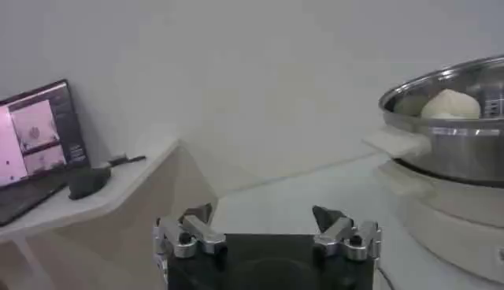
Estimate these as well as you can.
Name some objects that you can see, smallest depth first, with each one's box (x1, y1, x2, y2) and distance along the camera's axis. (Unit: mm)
1. metal steamer pot: [365, 55, 504, 187]; 274 mm
2. white electric cooker: [376, 160, 504, 284]; 315 mm
3. white steamed bun: [421, 89, 480, 119]; 406 mm
4. black computer mouse: [69, 167, 111, 200]; 492 mm
5. black laptop: [0, 80, 89, 226]; 733 mm

